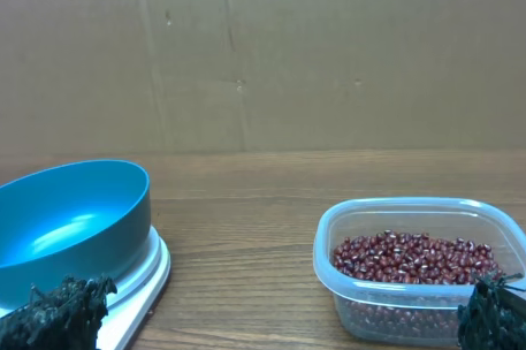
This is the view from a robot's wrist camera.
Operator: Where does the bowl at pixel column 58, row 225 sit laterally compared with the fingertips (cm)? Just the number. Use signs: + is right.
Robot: -24.2
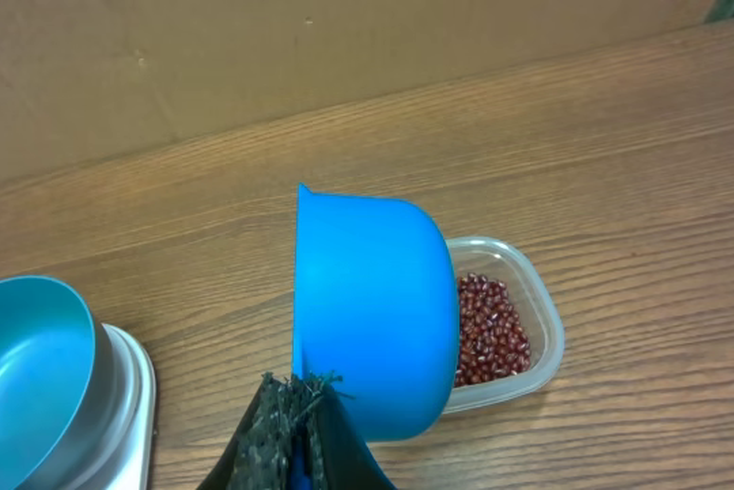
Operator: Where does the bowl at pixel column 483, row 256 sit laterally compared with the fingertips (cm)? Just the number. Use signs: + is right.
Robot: 12.9
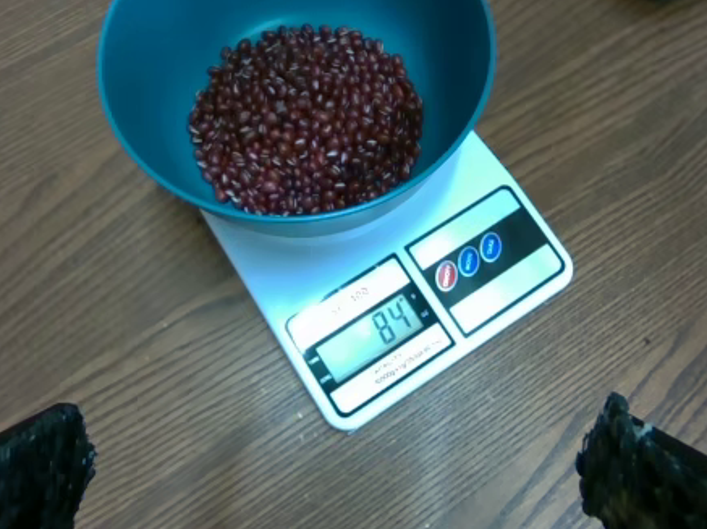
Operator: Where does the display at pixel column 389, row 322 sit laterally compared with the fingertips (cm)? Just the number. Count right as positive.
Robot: 2.2
